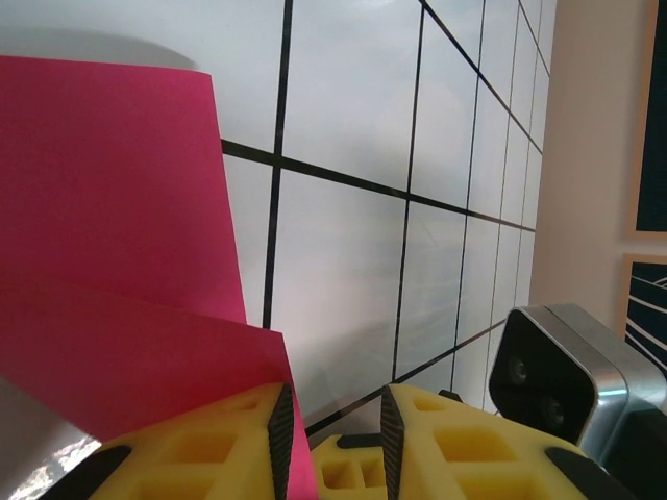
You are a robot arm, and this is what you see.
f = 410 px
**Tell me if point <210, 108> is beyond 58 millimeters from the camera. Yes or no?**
Yes

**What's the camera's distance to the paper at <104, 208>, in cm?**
8.5 centimeters

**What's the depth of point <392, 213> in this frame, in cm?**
20.3 centimeters

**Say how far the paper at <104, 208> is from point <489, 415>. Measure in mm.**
86 millimeters

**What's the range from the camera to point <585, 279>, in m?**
0.567 meters

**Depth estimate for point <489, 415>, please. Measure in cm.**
7.4 centimeters

